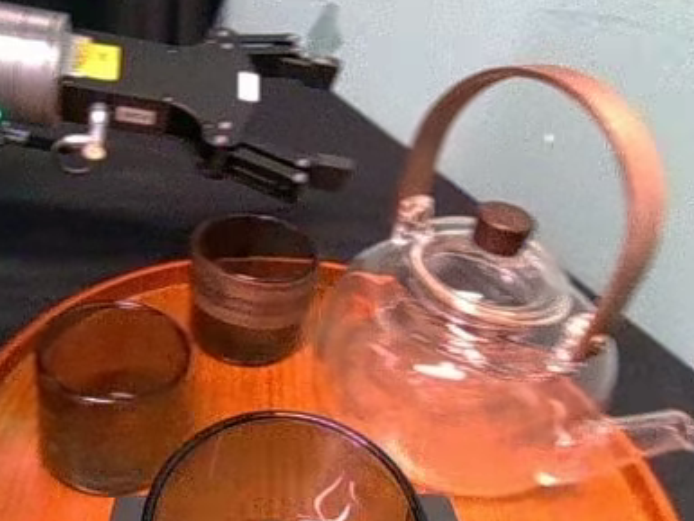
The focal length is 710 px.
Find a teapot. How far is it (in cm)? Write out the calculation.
Location: (462, 350)
Endpoints: (464, 80), (518, 491)
Apparent size = √((518 - 464)² + (491 - 80)²) = 415 px
Physical size ≈ 18.6 cm
Depth = focal length · physical size / apparent size = 710 · 18.6 / 415 = 31.8 cm
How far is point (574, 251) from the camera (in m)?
0.544
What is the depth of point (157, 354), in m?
0.336
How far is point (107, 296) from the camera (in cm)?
42.4
